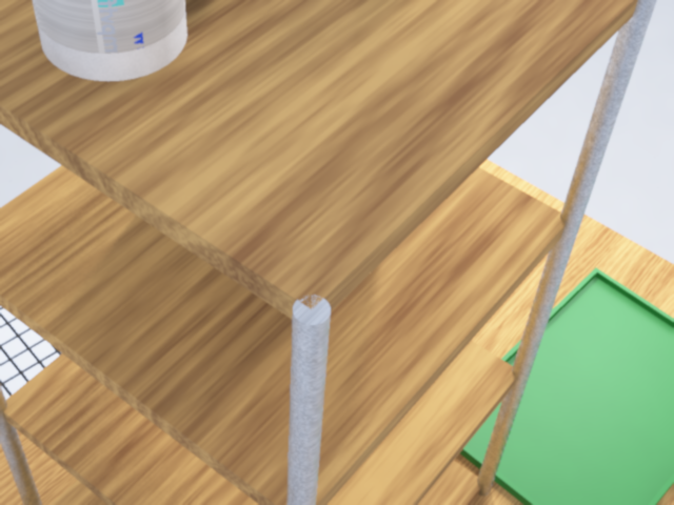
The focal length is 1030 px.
Of the point at (654, 483) and the point at (458, 152), nearest the camera position is the point at (458, 152).
Of the point at (608, 67) and the point at (523, 156), nearest the camera position is the point at (608, 67).
Of the point at (54, 255) and the point at (559, 359), nearest the camera position is the point at (54, 255).
In this image, the depth of the point at (454, 465) is roughly 0.90 meters.
In the real scene, the point at (54, 255) and the point at (523, 156) are separated by 1.85 meters, point to point.
